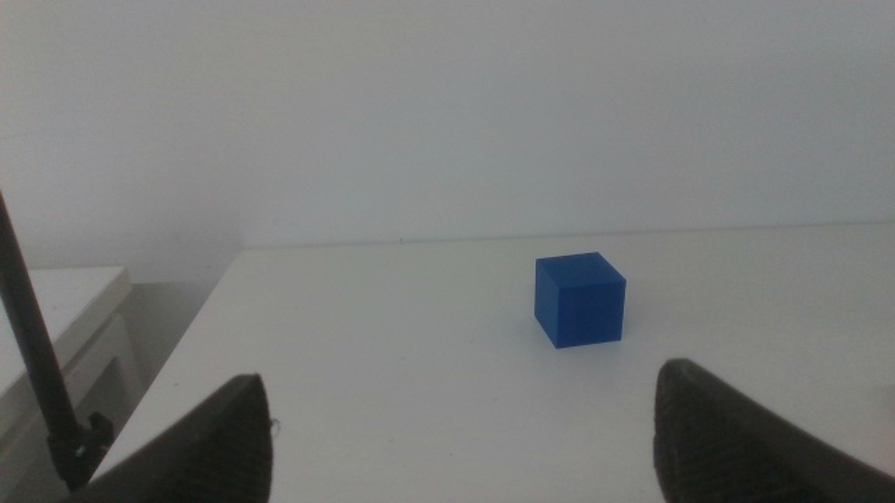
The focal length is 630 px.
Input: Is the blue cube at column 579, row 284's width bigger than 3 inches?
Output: No.
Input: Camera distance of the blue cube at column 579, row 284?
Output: 17.5 inches.
